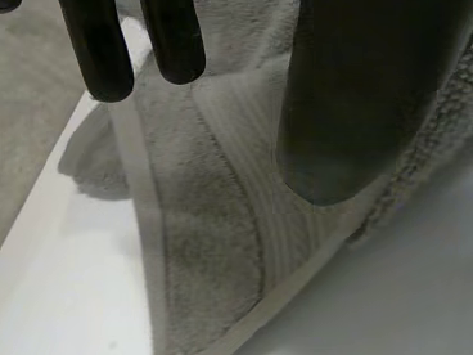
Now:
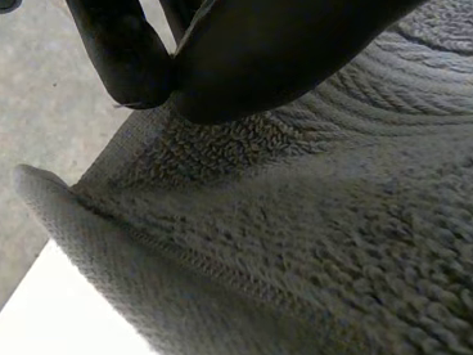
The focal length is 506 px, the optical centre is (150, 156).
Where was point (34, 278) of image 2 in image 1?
out of view
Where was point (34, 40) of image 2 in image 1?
out of view
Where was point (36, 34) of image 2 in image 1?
out of view
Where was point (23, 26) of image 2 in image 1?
out of view
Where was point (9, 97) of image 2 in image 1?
out of view
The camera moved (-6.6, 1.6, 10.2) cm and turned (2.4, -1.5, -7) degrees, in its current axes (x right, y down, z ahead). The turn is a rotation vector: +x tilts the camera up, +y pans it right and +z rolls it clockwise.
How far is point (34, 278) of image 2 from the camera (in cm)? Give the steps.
Same point in image 1: out of view, so can't triangulate
Estimated depth ≈ 46.4 cm
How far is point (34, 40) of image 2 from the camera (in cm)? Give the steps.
Same point in image 1: out of view, so can't triangulate
Estimated depth ≈ 50.9 cm
